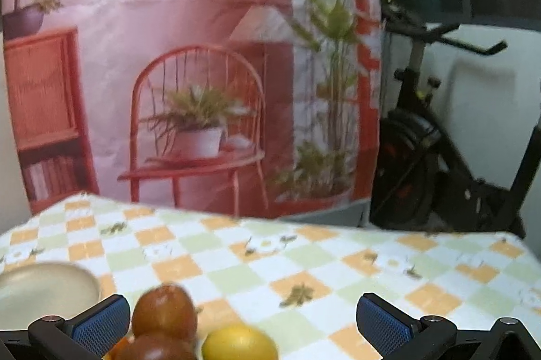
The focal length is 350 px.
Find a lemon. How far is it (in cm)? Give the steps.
Location: (240, 355)
Opposite edges: (202, 358), (279, 355)
Size in the image = √((279 - 202)² + (358 - 355)²) = 77 px
Actual size ≈ 5.9 cm
Depth = focal length · actual size / size in the image = 350 · 5.9 / 77 = 26.8 cm
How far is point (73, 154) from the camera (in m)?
0.858
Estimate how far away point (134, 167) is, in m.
0.956
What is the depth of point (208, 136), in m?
1.015
